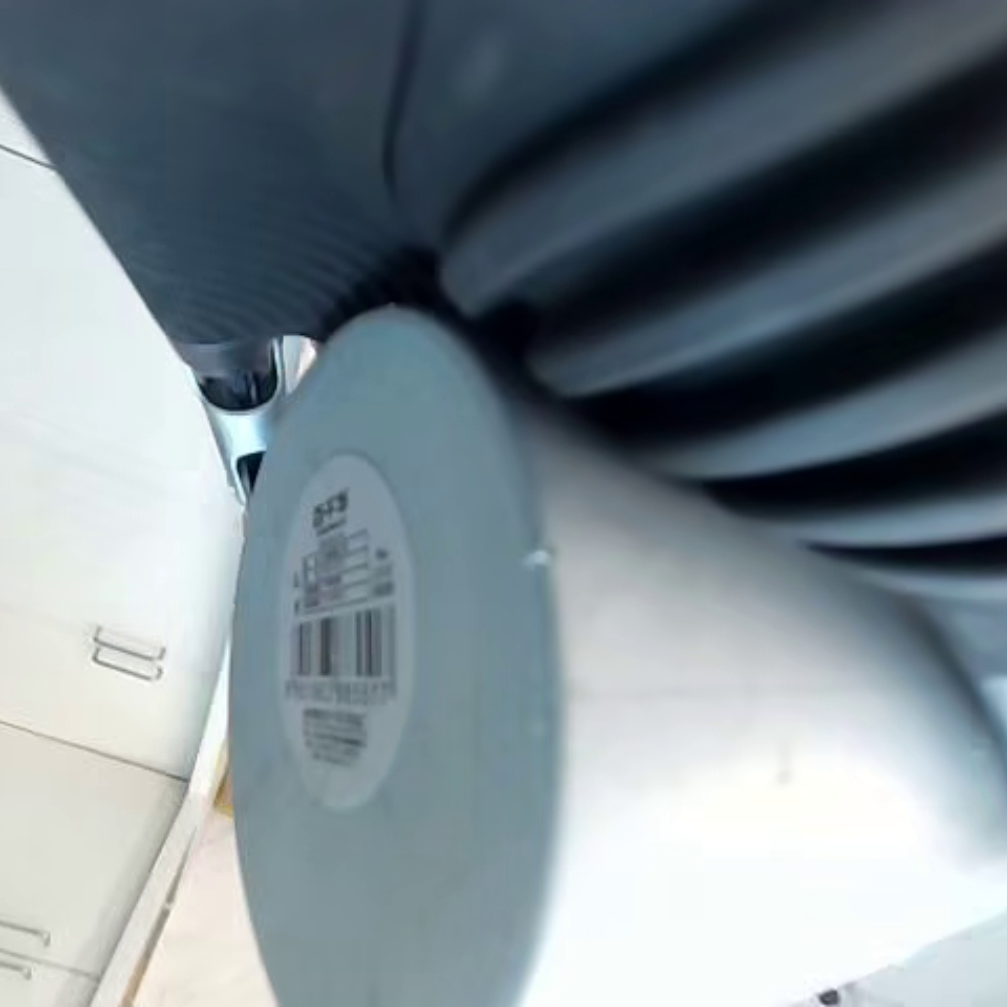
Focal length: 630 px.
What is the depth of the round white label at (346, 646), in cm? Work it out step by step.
Physical size ≈ 4.5 cm
Opposite edges: (346, 456), (346, 806)
Apparent size = 806 - 456 = 350 px
Depth = focal length × physical size / apparent size = 630 × 4.5 / 350 = 8.1 cm
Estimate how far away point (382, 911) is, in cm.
7.1
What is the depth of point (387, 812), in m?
0.073
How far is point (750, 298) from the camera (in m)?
0.053
